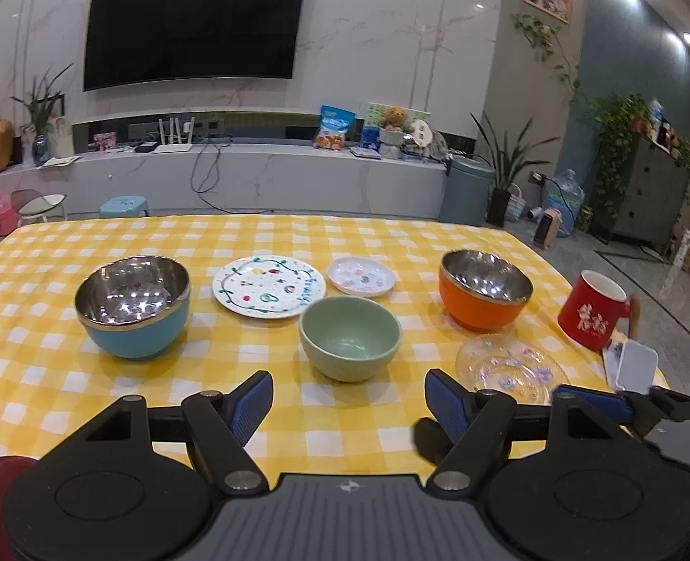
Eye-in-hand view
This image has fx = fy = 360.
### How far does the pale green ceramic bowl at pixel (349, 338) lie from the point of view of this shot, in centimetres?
38.8 centimetres.

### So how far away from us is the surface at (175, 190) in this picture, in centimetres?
169.0 centimetres.

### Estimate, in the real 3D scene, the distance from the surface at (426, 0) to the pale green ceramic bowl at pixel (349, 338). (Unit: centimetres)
215.7 centimetres.

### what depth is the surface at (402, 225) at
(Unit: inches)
29.2 inches.

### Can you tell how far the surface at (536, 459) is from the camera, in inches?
2.3 inches.

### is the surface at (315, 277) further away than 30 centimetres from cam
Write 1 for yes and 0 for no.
1

